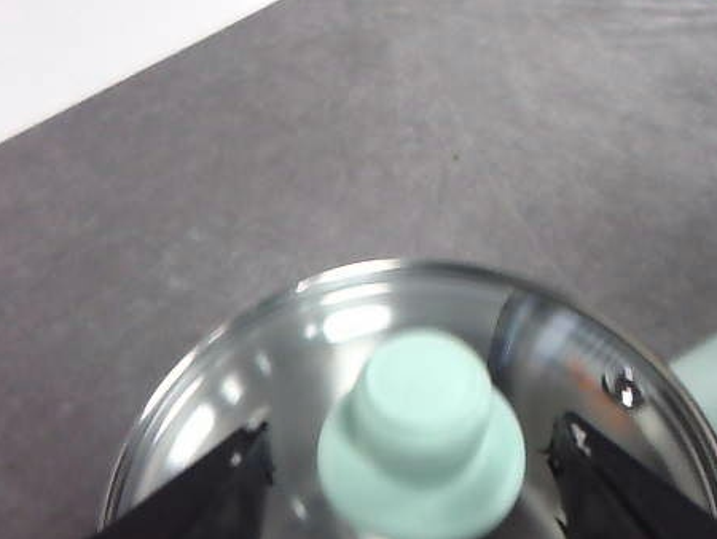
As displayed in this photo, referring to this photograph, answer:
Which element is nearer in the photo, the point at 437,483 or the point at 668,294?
the point at 437,483

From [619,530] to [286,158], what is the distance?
0.481 m

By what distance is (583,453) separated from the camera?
0.100m

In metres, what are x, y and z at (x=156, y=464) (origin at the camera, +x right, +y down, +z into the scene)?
(-0.054, 0.053, 0.202)

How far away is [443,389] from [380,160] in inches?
15.60

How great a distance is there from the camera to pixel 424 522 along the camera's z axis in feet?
0.531

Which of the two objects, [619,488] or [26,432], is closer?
[619,488]

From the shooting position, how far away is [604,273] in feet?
1.450

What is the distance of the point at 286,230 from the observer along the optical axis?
0.489 metres

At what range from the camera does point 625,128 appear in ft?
1.816

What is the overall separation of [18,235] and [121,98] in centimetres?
17.4

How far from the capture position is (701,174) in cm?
50.8

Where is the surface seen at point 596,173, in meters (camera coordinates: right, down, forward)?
(0.173, -0.070, 0.515)

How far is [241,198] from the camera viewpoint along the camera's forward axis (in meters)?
0.516

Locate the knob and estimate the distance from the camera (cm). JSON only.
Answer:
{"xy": [421, 436], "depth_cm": 15.4}

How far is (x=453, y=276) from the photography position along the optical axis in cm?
25.2

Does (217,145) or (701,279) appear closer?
(701,279)

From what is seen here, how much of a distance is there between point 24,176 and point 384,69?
11.76 inches
